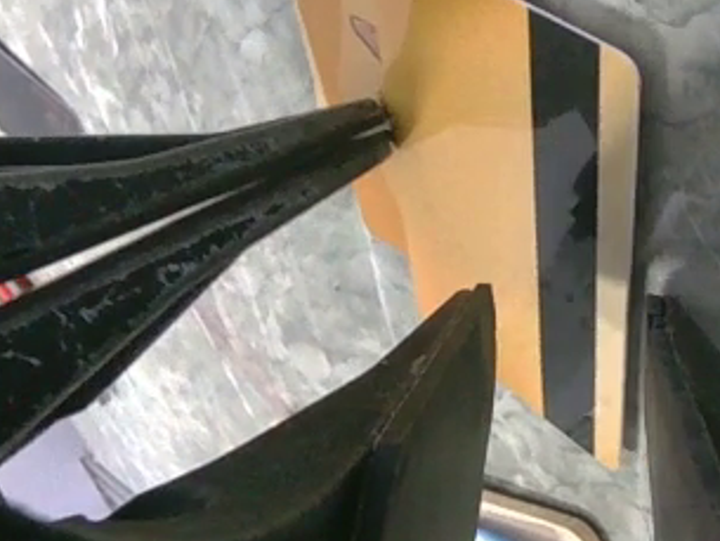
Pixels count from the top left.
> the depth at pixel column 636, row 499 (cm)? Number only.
18.4
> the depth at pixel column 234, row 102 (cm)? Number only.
24.2
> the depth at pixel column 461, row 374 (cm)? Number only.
12.0
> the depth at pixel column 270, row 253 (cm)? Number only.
27.7
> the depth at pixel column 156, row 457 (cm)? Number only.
61.2
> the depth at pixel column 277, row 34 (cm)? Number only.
20.5
